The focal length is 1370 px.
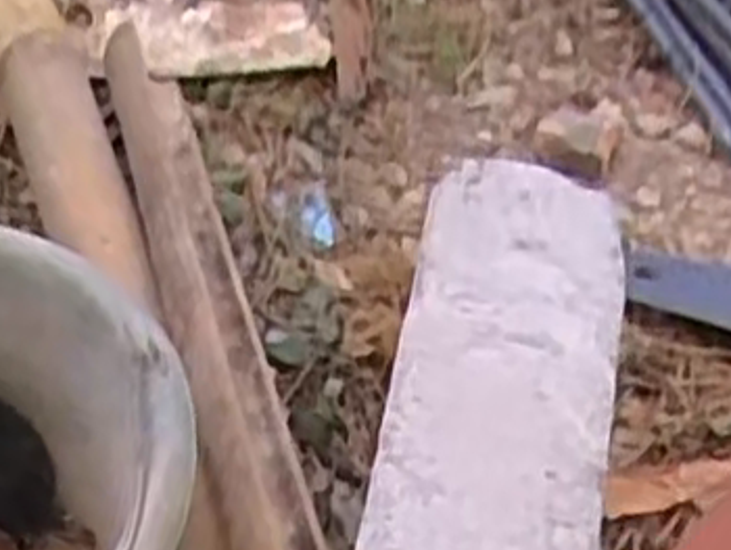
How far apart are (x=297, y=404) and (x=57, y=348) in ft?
0.538

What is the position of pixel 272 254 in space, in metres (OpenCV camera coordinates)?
(-0.054, -0.012, 0.795)

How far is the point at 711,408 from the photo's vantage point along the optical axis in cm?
74.2

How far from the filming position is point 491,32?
948 millimetres

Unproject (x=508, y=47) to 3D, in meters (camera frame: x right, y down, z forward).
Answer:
(0.097, -0.155, 0.960)

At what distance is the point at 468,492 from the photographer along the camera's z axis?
0.592m

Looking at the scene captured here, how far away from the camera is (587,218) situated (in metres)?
0.711

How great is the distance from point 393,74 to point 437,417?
34.4cm

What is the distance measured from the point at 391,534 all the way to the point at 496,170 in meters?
0.231

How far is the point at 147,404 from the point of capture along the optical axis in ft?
1.787

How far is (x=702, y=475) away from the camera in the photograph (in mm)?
713

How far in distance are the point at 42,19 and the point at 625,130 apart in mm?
379

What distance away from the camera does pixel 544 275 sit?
2.220ft

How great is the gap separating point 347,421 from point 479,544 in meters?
0.172

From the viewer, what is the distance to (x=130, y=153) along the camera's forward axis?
2.648 feet

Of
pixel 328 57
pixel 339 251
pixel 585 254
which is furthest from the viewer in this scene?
pixel 328 57

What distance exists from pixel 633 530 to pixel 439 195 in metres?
0.195

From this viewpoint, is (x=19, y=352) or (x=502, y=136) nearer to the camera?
(x=19, y=352)

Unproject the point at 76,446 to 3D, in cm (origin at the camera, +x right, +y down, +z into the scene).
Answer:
(-13.8, 8.2, 64.5)

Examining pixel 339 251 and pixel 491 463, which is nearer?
pixel 491 463

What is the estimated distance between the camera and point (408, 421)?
0.619 m

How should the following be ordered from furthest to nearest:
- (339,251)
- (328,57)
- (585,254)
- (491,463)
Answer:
1. (328,57)
2. (339,251)
3. (585,254)
4. (491,463)

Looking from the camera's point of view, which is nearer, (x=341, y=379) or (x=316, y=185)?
(x=341, y=379)
